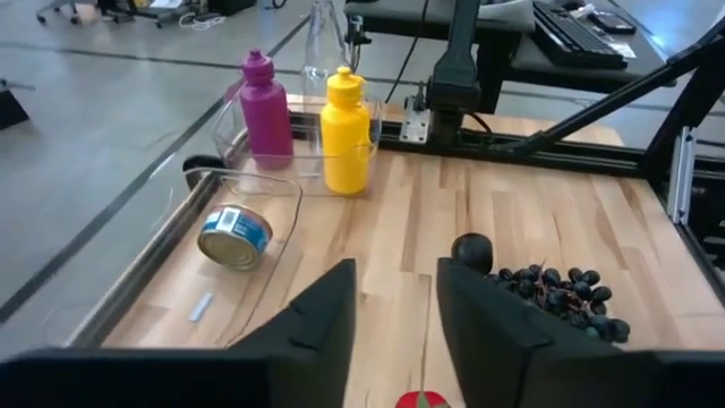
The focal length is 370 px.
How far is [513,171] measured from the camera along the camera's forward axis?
65.5 cm

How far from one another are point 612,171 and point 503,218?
251 mm

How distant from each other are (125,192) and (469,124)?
1.880 metres

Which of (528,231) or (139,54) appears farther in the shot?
(139,54)

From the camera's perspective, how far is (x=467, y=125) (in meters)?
0.757

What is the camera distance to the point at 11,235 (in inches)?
66.22

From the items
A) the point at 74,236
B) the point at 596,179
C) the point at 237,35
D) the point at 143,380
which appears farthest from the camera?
the point at 237,35

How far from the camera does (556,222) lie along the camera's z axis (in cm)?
56.1

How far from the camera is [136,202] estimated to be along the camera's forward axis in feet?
6.083

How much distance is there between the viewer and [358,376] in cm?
38.7

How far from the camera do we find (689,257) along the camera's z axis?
0.512 metres

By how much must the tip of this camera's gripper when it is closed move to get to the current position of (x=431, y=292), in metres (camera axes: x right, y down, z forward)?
(0.073, 0.089, 0.355)

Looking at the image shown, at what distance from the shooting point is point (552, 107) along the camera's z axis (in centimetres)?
251.1

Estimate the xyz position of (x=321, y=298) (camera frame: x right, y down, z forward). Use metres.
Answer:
(-0.009, 0.019, 0.077)

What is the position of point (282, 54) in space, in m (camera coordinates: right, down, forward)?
(-0.750, -1.377, 3.304)

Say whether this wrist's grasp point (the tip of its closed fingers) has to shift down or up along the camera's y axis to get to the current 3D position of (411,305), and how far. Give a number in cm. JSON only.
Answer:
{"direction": "down", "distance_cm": 10.2}

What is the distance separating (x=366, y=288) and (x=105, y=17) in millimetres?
5082

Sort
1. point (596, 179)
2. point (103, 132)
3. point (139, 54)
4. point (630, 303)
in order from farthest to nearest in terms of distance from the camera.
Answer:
point (139, 54)
point (103, 132)
point (596, 179)
point (630, 303)

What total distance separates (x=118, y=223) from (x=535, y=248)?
1.878 metres

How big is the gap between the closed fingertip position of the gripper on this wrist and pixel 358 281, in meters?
0.376

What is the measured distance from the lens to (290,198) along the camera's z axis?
0.595m

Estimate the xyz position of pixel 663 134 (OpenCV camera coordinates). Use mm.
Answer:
(488, -120, 594)

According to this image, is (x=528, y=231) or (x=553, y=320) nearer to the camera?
(x=553, y=320)

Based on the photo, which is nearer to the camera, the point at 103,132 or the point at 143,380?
the point at 143,380

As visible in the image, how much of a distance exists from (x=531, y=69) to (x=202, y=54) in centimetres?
322.8

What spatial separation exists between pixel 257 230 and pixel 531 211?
0.415m

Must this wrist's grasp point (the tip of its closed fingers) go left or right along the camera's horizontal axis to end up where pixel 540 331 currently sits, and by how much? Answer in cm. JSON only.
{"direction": "right", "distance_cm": 2.1}
